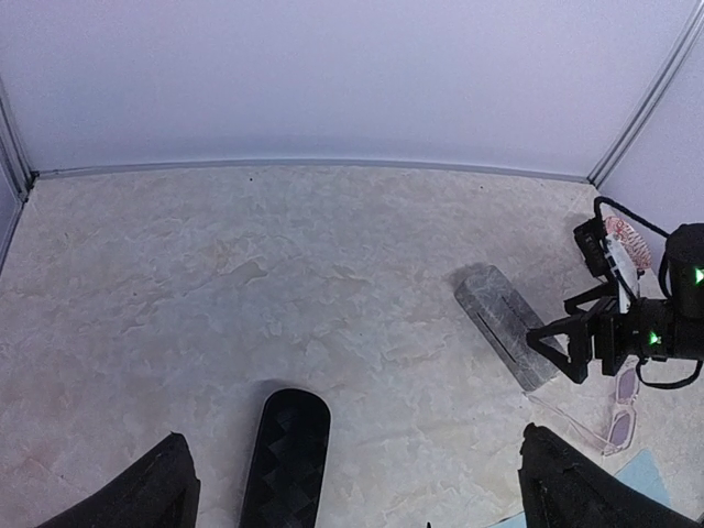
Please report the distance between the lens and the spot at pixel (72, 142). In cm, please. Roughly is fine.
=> 46
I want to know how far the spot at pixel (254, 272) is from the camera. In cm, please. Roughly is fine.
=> 44
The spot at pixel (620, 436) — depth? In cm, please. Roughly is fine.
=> 40
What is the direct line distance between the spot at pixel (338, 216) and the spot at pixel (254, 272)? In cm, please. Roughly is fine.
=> 15
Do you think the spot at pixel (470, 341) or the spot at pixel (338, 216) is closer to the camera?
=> spot at pixel (470, 341)
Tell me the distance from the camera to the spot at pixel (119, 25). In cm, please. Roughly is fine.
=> 36
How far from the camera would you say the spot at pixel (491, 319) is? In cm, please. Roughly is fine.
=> 44
